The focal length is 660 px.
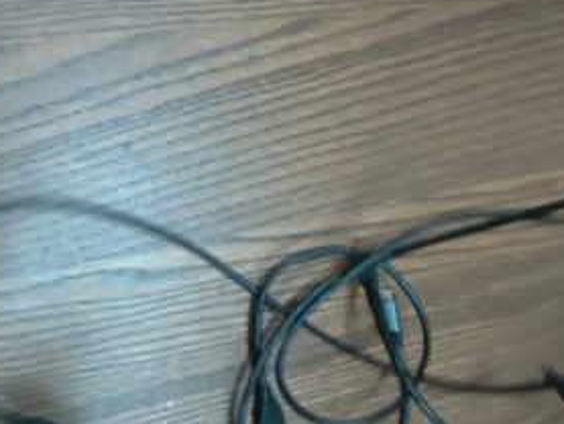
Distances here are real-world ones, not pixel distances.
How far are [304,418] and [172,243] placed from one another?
0.131 metres

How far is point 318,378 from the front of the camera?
39.3 cm

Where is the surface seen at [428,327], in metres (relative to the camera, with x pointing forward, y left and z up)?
(0.429, -0.094, -0.075)

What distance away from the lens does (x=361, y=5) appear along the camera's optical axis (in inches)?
17.12

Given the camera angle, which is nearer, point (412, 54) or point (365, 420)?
point (365, 420)

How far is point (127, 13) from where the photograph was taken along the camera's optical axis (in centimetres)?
37.2

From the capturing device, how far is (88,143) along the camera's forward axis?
35.4cm

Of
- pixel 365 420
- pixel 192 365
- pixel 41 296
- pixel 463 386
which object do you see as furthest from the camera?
pixel 463 386

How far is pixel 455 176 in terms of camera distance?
450mm

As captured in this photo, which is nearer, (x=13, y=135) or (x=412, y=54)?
(x=13, y=135)

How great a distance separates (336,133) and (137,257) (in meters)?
0.147

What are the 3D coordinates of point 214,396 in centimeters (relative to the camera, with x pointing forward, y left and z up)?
(36.6, 3.8, -10.4)

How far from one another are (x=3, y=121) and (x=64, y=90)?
3.6cm

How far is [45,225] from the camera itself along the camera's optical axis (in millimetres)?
340

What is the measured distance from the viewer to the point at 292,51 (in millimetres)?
411

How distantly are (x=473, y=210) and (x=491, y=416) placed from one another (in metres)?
0.138

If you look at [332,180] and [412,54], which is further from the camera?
[412,54]

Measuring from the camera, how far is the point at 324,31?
0.422 meters

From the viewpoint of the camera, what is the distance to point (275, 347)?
0.383 meters

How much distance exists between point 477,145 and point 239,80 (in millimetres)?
173

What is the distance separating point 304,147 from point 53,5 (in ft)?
0.529

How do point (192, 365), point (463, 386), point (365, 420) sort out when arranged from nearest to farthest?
point (192, 365), point (365, 420), point (463, 386)

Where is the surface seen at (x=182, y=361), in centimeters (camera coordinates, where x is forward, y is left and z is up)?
(36.0, 5.6, -8.3)
